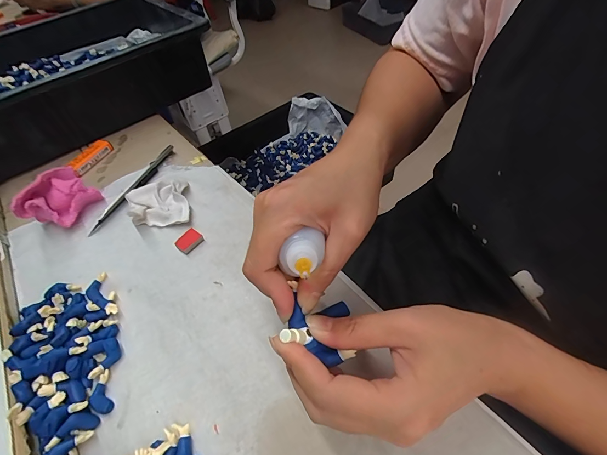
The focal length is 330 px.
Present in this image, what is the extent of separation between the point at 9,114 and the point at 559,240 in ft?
1.72

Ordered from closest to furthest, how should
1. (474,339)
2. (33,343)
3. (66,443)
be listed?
(474,339)
(66,443)
(33,343)

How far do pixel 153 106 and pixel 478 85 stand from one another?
16.71 inches

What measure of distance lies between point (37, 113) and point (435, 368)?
48.6cm

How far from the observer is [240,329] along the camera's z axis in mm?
244

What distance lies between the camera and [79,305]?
256 mm

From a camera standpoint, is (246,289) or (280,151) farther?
(280,151)

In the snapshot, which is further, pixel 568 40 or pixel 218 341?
pixel 218 341

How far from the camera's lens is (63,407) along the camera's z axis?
8.11 inches

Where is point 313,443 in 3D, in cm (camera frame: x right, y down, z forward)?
(0.6, 12.7, 19.1)

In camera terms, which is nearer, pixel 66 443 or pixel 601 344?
pixel 601 344

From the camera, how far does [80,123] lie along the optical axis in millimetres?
431

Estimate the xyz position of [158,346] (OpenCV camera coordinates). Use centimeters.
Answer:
(-10.9, 8.9, 24.2)

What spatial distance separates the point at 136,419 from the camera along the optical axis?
21.0 centimetres

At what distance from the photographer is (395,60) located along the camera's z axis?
0.31 metres

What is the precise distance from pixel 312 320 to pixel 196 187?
0.23m

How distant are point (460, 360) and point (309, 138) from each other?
677 millimetres

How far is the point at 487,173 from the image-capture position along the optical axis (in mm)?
217

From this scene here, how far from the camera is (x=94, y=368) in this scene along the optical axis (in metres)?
0.23

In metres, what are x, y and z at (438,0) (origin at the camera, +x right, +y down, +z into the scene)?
(0.109, -0.183, 0.264)

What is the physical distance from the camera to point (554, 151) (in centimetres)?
18.0

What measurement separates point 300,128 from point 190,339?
2.088ft

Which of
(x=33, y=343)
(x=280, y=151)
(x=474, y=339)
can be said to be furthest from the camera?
(x=280, y=151)
